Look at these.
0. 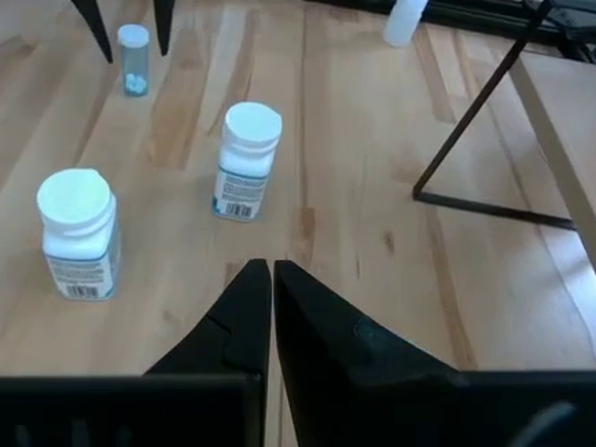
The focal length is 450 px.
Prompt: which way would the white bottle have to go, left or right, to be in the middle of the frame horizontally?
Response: right

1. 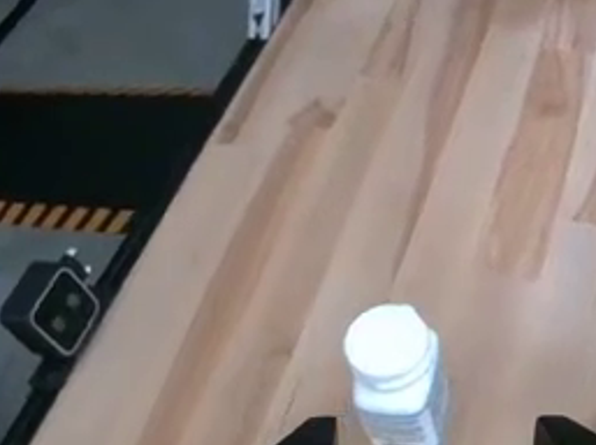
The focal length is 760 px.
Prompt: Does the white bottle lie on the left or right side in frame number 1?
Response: right

